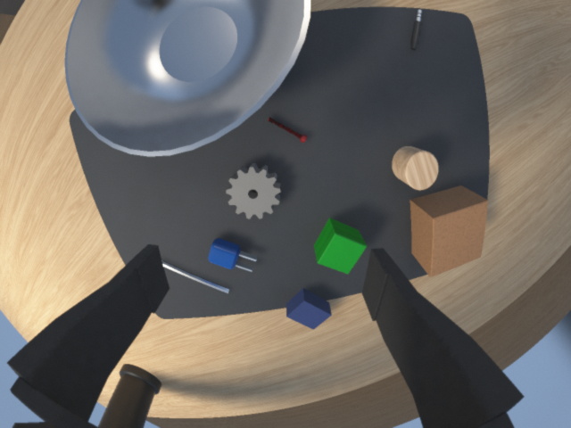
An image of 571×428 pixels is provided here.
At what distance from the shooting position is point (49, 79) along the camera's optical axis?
0.487 feet

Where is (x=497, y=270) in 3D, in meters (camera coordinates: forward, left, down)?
(0.243, -0.297, 0.079)

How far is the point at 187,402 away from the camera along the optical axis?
389 millimetres

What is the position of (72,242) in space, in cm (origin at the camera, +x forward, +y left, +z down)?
(22.9, 27.6, 3.8)

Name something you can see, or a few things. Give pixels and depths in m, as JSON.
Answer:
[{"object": "bowl", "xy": [177, 67], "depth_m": 0.156}, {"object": "plug", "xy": [228, 255], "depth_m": 0.207}, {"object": "cylinder", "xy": [415, 167], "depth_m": 0.163}, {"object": "block", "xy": [339, 246], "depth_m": 0.187}, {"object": "gear", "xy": [251, 198], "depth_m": 0.188}, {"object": "bolt", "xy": [288, 129], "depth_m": 0.177}]

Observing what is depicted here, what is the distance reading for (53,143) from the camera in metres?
0.178

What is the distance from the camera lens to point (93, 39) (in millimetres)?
106

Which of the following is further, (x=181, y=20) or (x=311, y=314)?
(x=311, y=314)

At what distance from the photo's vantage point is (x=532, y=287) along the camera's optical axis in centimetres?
141.6

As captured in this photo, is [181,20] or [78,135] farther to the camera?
[78,135]

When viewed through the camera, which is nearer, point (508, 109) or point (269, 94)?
point (269, 94)

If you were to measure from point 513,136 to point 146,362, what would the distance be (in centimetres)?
62.4

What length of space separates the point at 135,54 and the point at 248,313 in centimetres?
28.2

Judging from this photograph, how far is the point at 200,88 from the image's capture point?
0.162m

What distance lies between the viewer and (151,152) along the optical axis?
12.3cm

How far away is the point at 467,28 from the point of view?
13.4cm

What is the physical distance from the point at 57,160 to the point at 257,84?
24.9 centimetres

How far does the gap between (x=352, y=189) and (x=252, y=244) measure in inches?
4.03
